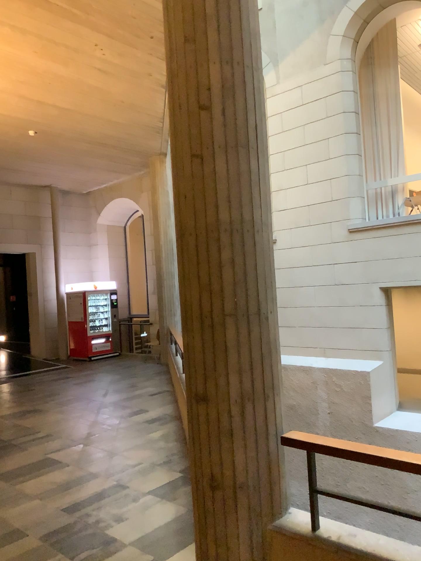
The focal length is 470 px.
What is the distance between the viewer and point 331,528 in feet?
7.35

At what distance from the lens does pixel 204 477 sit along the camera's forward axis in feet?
7.87

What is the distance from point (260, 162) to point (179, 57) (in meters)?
0.69

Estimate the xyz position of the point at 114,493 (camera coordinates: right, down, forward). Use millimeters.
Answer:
(-792, 1815, 3871)

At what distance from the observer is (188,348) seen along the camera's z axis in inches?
98.1

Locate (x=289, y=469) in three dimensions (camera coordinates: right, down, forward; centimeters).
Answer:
(43, 105, 253)

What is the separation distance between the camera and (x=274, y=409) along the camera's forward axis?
2477 mm

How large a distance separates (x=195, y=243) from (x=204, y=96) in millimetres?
756

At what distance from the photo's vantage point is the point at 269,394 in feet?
7.93

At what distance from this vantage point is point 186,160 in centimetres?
244

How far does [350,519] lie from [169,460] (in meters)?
2.53

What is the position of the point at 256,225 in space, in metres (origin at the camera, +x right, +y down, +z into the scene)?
(0.24, -0.25, 2.41)

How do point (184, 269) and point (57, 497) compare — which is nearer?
point (184, 269)

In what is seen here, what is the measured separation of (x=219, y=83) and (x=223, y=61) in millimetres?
120

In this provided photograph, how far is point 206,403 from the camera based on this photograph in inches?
94.6

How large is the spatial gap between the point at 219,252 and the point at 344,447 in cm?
109

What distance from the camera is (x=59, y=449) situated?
4.98 m

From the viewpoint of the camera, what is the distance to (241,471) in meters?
2.33

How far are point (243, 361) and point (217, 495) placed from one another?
694 mm
